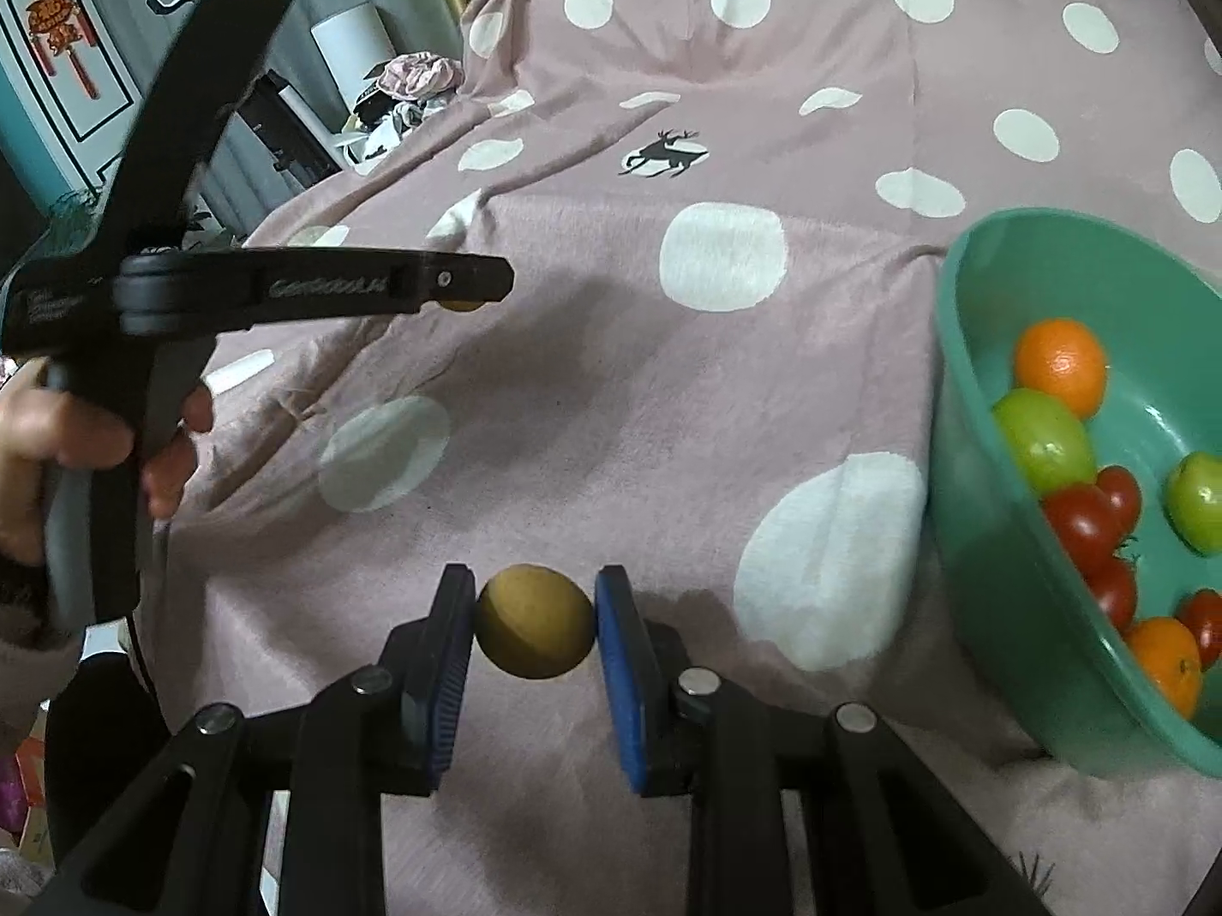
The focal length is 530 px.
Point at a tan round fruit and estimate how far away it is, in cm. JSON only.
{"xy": [534, 622], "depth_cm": 10.9}
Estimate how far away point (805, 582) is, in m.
0.13
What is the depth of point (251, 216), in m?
1.89
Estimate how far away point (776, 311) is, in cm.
22.6
